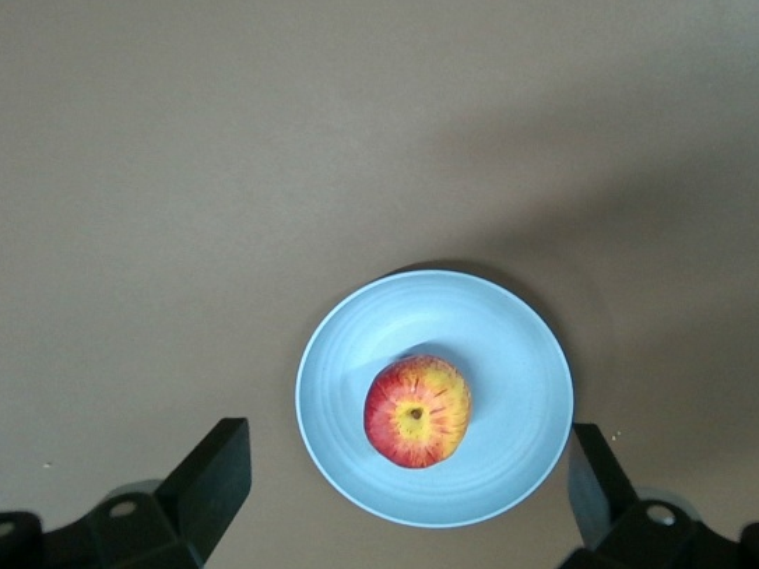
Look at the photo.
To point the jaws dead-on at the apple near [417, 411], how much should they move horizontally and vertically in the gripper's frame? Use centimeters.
0.8 centimeters left and 5.9 centimeters down.
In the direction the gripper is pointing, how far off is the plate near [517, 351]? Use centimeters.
22.9 centimeters.
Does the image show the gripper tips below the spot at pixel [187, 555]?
No.
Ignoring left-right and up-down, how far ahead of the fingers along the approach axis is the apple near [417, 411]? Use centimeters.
18.3 centimeters.
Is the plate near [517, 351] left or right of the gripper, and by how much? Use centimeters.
6.3 centimeters right.
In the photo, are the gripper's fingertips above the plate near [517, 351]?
No.
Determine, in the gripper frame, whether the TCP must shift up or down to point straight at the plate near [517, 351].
Down.
